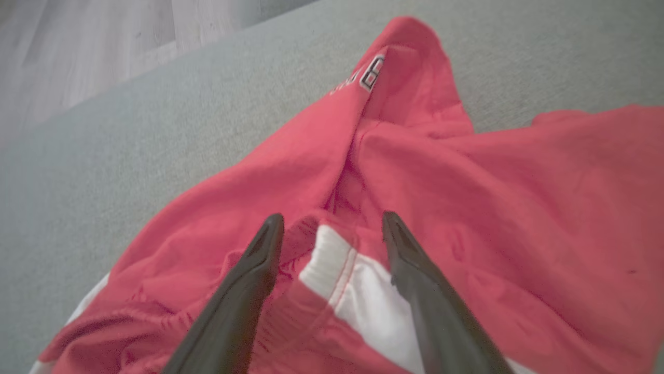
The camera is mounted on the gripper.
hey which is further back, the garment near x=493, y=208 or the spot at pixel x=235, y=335 The garment near x=493, y=208
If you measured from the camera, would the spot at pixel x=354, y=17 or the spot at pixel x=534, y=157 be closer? The spot at pixel x=534, y=157
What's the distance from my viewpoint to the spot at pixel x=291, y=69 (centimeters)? 20.9 cm
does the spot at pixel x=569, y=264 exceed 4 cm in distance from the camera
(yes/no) Yes
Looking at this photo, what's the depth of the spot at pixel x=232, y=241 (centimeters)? 13.6 cm
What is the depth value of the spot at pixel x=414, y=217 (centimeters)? 12.5 cm
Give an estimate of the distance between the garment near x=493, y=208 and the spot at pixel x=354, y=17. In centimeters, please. 21.3 cm
